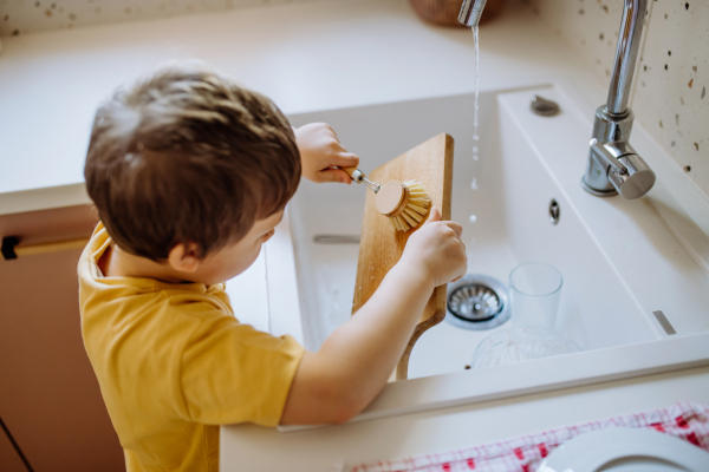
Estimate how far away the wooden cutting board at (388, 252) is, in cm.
74.0
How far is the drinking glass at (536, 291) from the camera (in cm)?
86.3
